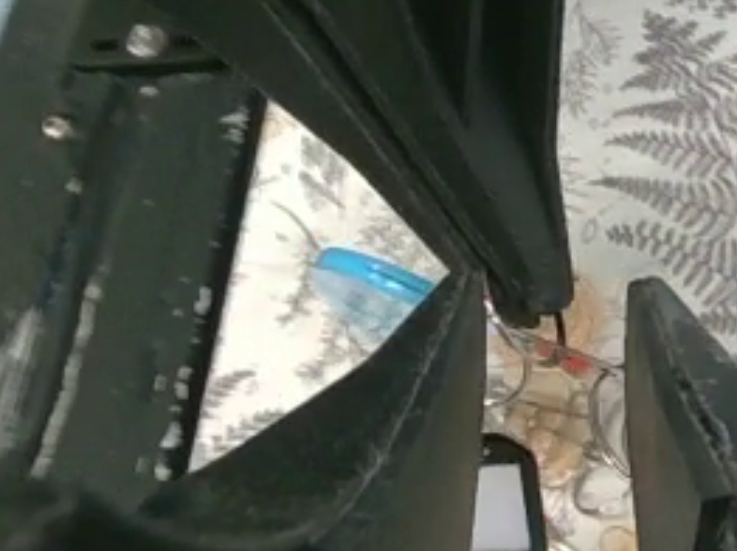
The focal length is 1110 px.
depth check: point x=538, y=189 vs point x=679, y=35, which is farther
Point x=679, y=35, it's more distant.

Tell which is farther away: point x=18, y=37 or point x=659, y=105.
That's point x=18, y=37.

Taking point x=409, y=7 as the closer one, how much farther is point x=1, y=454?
Point x=1, y=454 is 21.0 cm farther back.

